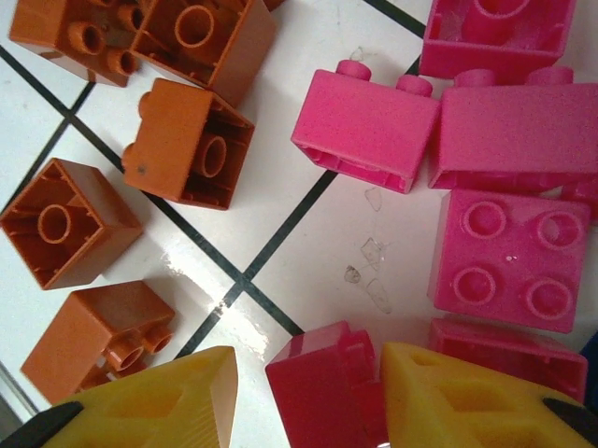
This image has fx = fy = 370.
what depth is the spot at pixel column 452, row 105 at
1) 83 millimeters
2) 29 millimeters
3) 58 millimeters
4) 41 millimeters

1

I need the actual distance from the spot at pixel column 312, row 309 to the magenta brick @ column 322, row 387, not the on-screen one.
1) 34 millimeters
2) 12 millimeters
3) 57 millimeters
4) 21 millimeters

1

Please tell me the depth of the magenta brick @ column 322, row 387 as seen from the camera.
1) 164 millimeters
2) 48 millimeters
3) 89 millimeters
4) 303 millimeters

3

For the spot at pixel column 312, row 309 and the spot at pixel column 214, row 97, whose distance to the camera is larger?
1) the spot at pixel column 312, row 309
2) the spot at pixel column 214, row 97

1

